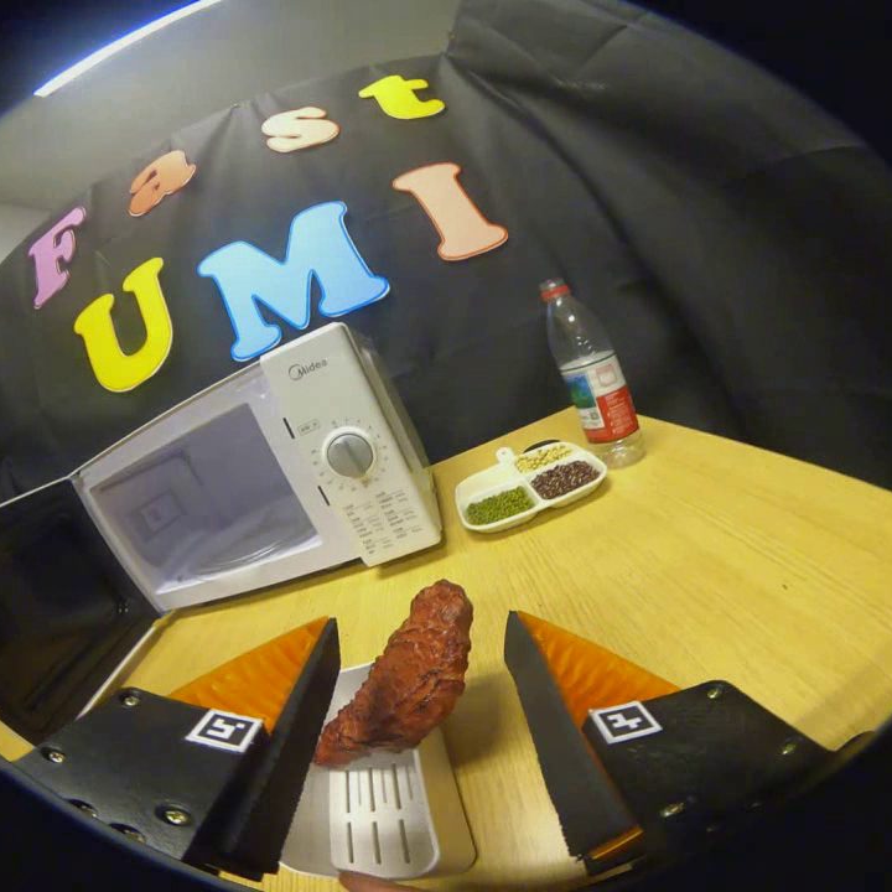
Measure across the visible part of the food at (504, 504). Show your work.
Actual size ≈ 6.7 cm
Edges: (467, 518), (529, 495)
Apparent size = √((529 − 467)² + (518 − 495)²) = 66 px
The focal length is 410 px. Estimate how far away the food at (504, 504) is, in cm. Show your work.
Depth = focal length × actual size ÷ apparent size = 410 × 6.7 ÷ 66 = 41.6 cm
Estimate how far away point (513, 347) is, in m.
0.751
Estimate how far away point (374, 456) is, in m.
0.334
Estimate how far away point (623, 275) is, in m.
0.670
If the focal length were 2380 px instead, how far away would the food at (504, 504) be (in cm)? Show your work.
Depth = focal length × actual size ÷ apparent size = 2380 × 6.7 ÷ 66 = 241.6 cm
